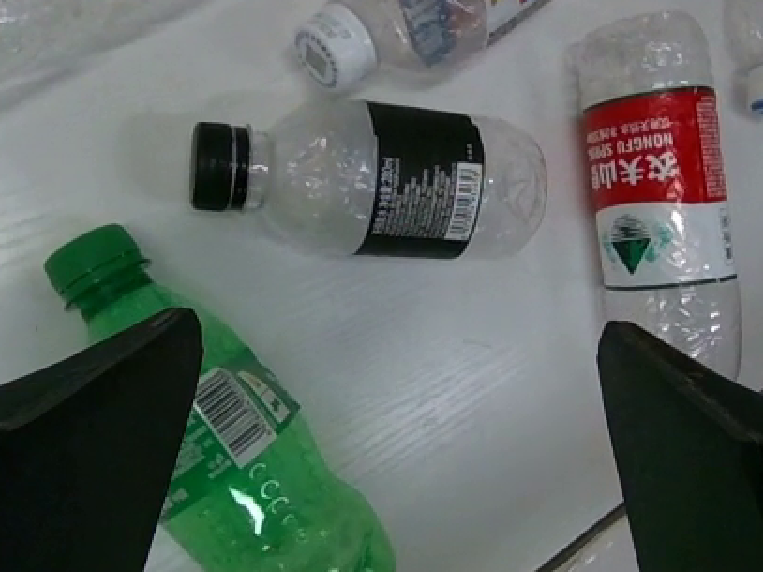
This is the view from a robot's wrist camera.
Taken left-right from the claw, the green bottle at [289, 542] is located 0.037 m to the left.
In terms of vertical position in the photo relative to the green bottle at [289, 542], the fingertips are further up.
